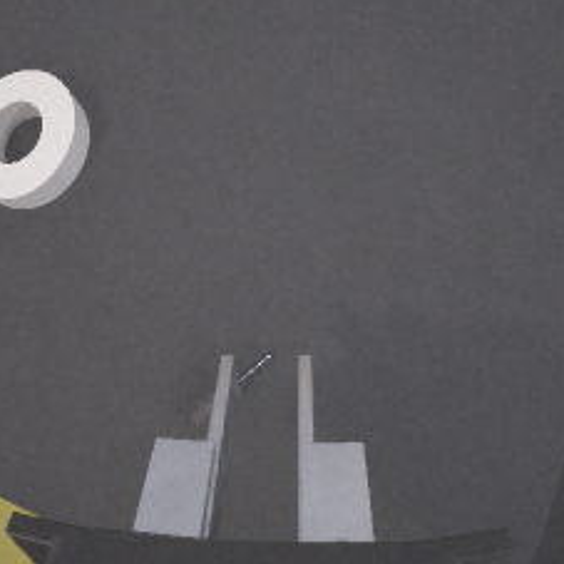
How far away does the plug at (247, 376) sit from the point where this was shot? No need to be exact.
Answer: Around 202 millimeters.
Say whether point (147, 190) is located less than 90 millimeters from the camera that shot this. (Y/N)
Answer: N
How far is point (147, 190) to the plug at (247, 376)? No need to be exact.
Answer: 94 millimeters
From where this photo was taken, how far away is point (267, 75)? No need to be exact.
Answer: Roughly 221 millimeters.
How long would a straight line from point (18, 378) to point (336, 38) be? No need to be exact.
Answer: Just about 227 millimeters.
